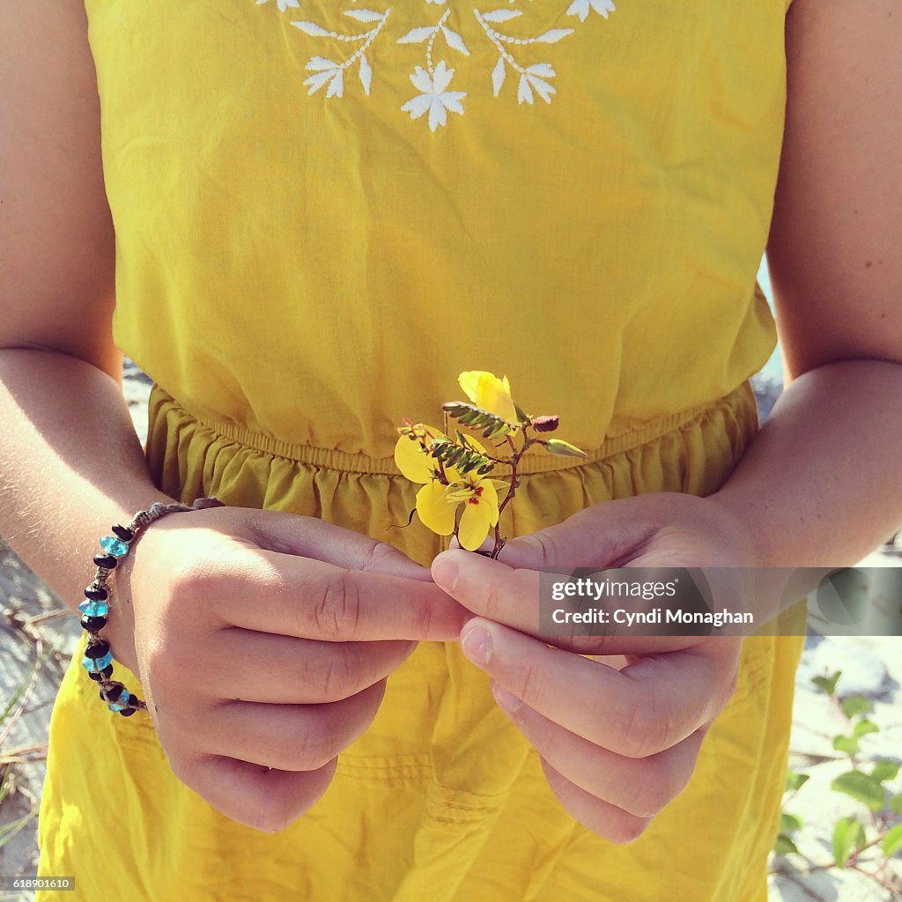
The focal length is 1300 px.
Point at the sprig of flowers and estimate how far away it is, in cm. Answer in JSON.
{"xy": [472, 460], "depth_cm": 32.8}
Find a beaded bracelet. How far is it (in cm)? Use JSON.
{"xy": [104, 597], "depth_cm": 39.8}
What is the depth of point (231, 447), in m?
0.435
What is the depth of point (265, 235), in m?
0.396
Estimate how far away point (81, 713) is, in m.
0.455
